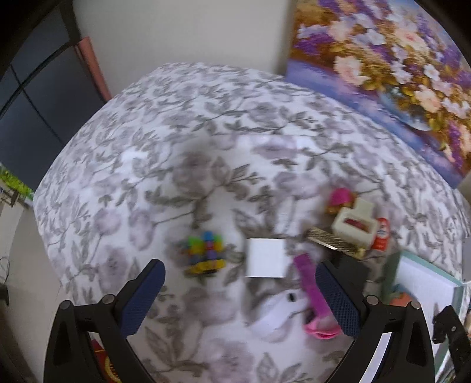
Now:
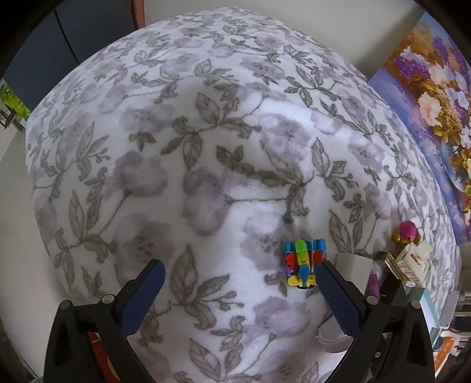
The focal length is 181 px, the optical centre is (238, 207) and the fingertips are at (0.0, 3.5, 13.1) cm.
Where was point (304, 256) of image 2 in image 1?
[195, 248]
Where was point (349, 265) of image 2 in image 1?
[249, 248]
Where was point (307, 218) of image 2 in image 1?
[211, 221]
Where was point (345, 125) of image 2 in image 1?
[247, 133]
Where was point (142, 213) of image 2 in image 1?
[109, 244]
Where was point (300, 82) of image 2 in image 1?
[207, 116]
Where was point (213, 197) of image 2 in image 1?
[145, 224]
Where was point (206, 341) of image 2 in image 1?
[156, 328]
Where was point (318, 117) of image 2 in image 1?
[219, 139]
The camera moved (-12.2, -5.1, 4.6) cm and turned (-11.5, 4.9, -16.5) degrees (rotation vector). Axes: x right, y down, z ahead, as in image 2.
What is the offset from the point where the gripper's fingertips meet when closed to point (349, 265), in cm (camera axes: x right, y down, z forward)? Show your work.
Same point in image 1: (249, 248)
Lens distortion: too large to triangulate
Depth by eye ≈ 14.8 cm
Right of the camera ≈ 11.0 cm
Down from the camera ≈ 5.8 cm
From the fingertips = (right, down, depth) - fingertips = (11.0, 5.8, 14.8) - (0.0, 3.5, 13.1) = (11.0, 2.3, 1.7) cm
Between the fingers? no
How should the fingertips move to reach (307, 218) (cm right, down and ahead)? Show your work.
Same point in image 1: (211, 221)
Lens distortion: small
Corrected for the turn = (211, 221) rotated by (11.5, -4.9, 16.5) degrees = (197, 174)
Disparity in x = 197 - 307 = -110 px
Pixels from centre = 197 - 238 = -41 px
Depth = (focal length * move right - pixels from centre * move ahead) / disparity = (181 * (-12.2) - (-41) * 4.6) / (-110) = (-2208.2 - (-188.6)) / (-110) = -2019.6 / (-110) = 18.4 cm
Right of the camera ≈ 7.3 cm
Down from the camera ≈ 1.2 cm
From the fingertips = (right, down, depth) - fingertips = (7.3, 1.2, 18.4) - (0.0, 3.5, 13.1) = (7.3, -2.3, 5.3) cm
Between the fingers? no
